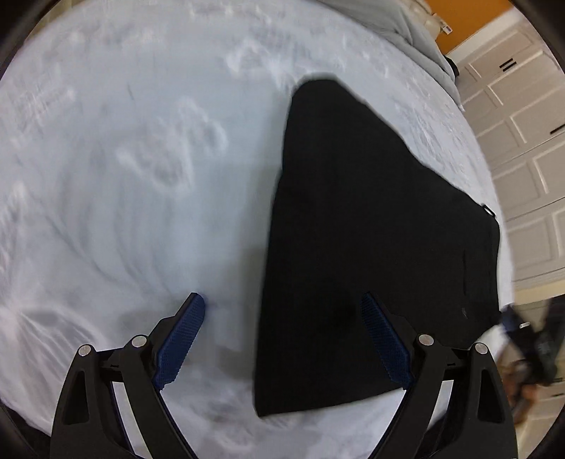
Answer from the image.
Find the depth of the spot at pixel <314, 88>. [millimeters]

Its depth is about 189 mm.

From the camera's point of view, is the spot at pixel <216, 95> or the spot at pixel <176, 332> farther away?

Farther: the spot at pixel <216, 95>

How far back from the lens is the spot at pixel <150, 234> in millimeters?

Roughly 106 mm.

What's the camera's distance to the spot at pixel <317, 80> in millimeters?

Close to 198 mm.

I need to know: is the spot at pixel <219, 383> nearer the camera than the spot at pixel <429, 76> is? Write 1 for yes and 0 for no.

1

